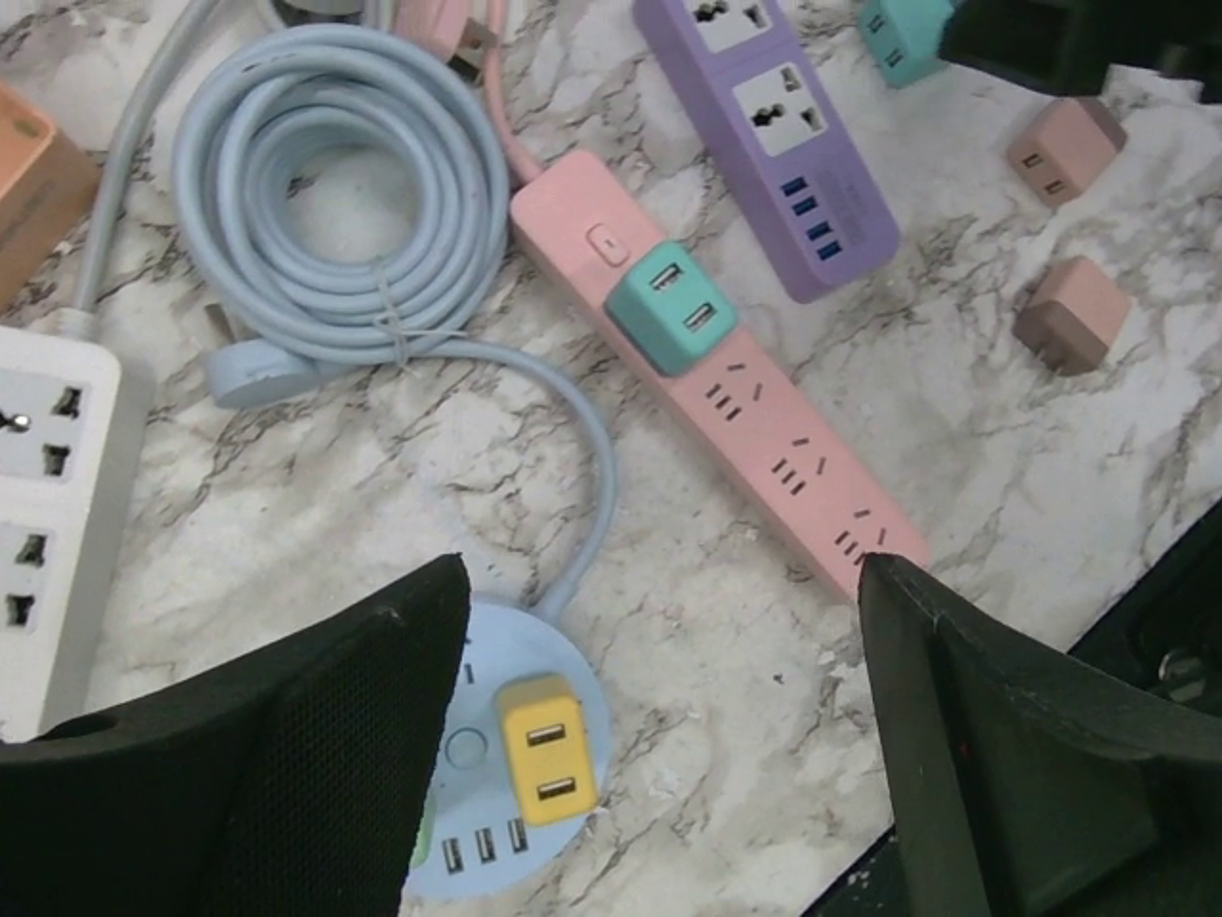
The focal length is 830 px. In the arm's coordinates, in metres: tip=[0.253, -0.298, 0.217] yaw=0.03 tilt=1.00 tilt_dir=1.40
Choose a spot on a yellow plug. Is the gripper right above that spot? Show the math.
Yellow plug: at (543, 711)
Going straight down, the gripper lands at: (534, 556)
Error right in the picture ≈ -0.004 m
Error up in the picture ≈ -0.049 m
Picture right, in the arm's axes = (cos(yaw), sin(yaw)) = (cos(0.03), sin(0.03)) = (1.000, 0.030)
Picture up, in the arm's axes = (-sin(yaw), cos(yaw)) = (-0.030, 1.000)
Move = error right × picture right + error up × picture up = -0.004 × (1.000, 0.030) + (-0.049) × (-0.030, 1.000) = (-0.003, -0.049) m
New position = tip + move = (0.253, -0.298) + (-0.003, -0.049) = (0.250, -0.347) m
Length of the move = √((-0.003)² + (-0.049)²) = 0.049 m
Lined up (within 0.02 m)? 0.049 ≥ 0.02, so no
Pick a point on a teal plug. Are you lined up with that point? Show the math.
Teal plug: at (671, 310)
Going straight down, the gripper lands at: (534, 556)
Error right in the picture ≈ 0.038 m
Error up in the picture ≈ 0.087 m
Picture right, in the arm's axes = (cos(yaw), sin(yaw)) = (cos(0.03), sin(0.03)) = (1.000, 0.030)
Picture up, in the arm's axes = (-sin(yaw), cos(yaw)) = (-0.030, 1.000)
Move = error right × picture right + error up × picture up = 0.038 × (1.000, 0.030) + 0.087 × (-0.030, 1.000) = (0.035, 0.088) m
New position = tip + move = (0.253, -0.298) + (0.035, 0.088) = (0.288, -0.210) m
Length of the move = √(0.035² + 0.088²) = 0.095 m
Lined up (within 0.02 m)? 0.095 ≥ 0.02, so no
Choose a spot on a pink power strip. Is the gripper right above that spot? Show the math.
Pink power strip: at (587, 230)
Going straight down, the gripper lands at: (534, 556)
Error right in the picture ≈ 0.016 m
Error up in the picture ≈ 0.130 m
Picture right, in the arm's axes = (cos(yaw), sin(yaw)) = (cos(0.03), sin(0.03)) = (1.000, 0.030)
Picture up, in the arm's axes = (-sin(yaw), cos(yaw)) = (-0.030, 1.000)
Move = error right × picture right + error up × picture up = 0.016 × (1.000, 0.030) + 0.130 × (-0.030, 1.000) = (0.012, 0.130) m
New position = tip + move = (0.253, -0.298) + (0.012, 0.130) = (0.265, -0.168) m
Length of the move = √(0.012² + 0.130²) = 0.131 m
Lined up (within 0.02 m)? 0.131 ≥ 0.02, so no
